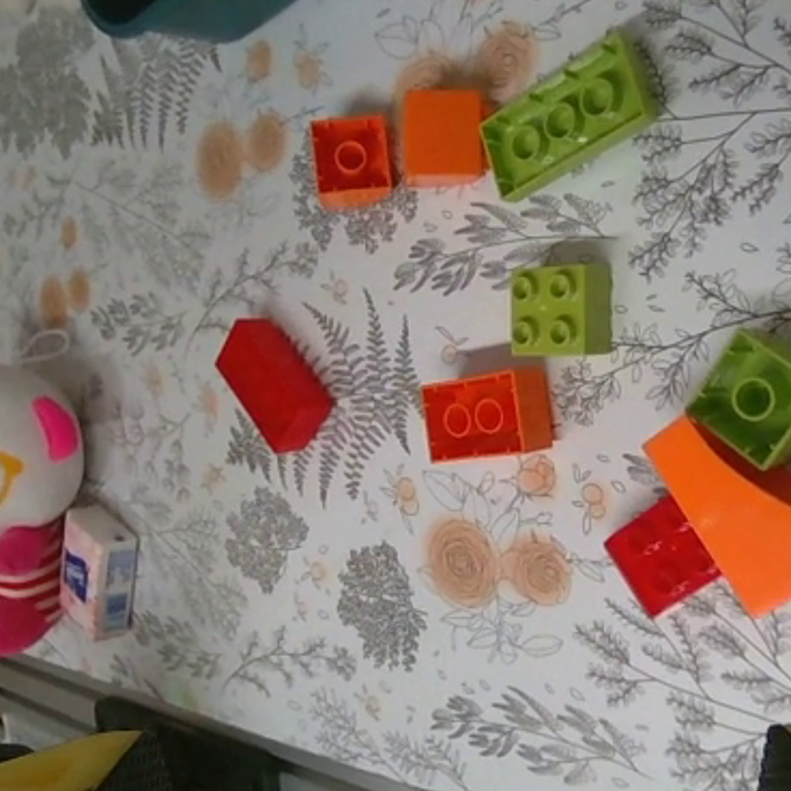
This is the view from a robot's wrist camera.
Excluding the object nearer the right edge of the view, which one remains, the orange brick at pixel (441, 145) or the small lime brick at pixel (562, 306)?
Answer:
the orange brick
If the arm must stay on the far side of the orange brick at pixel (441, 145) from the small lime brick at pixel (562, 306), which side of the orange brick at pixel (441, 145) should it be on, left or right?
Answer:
left
